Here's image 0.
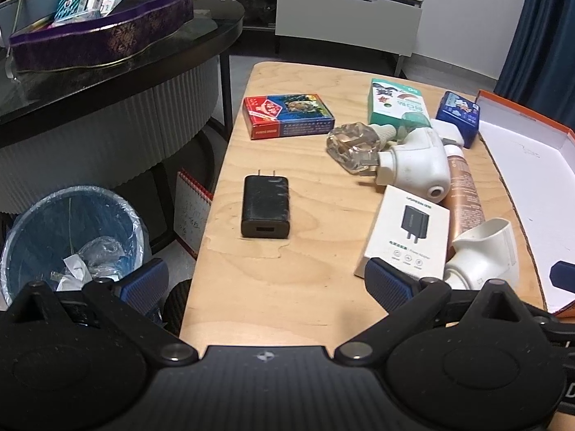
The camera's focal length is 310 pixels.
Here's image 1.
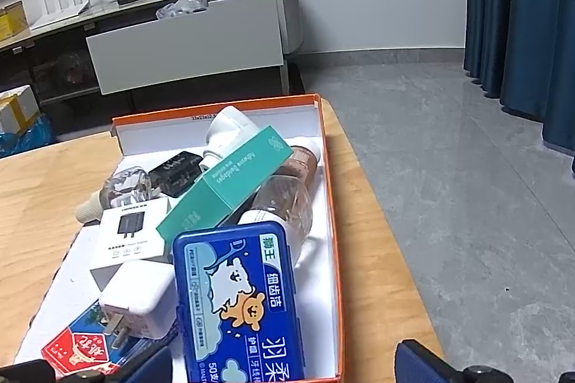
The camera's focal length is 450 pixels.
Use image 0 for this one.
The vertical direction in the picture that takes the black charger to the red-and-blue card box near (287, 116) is up.
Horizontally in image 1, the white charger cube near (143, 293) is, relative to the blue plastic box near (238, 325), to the left.
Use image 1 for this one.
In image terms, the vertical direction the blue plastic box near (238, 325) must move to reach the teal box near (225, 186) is up.
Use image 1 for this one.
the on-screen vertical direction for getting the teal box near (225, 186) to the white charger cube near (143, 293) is down
